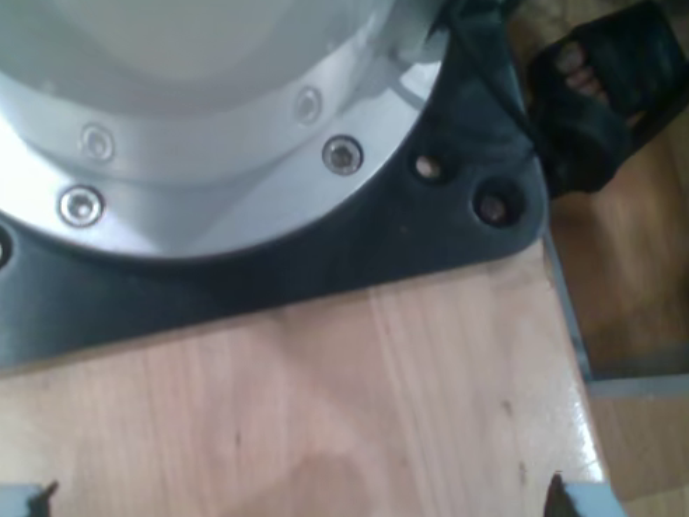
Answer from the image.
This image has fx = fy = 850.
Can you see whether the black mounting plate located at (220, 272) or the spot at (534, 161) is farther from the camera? spot at (534, 161)
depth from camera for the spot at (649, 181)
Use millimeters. 1127
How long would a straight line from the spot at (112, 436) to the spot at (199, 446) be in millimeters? 18
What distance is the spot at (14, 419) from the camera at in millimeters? 177
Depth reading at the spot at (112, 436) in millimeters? 179
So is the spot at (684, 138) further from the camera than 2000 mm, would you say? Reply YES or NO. NO.
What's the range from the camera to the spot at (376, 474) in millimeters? 185
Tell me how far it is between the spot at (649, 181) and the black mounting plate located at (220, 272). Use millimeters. 1053
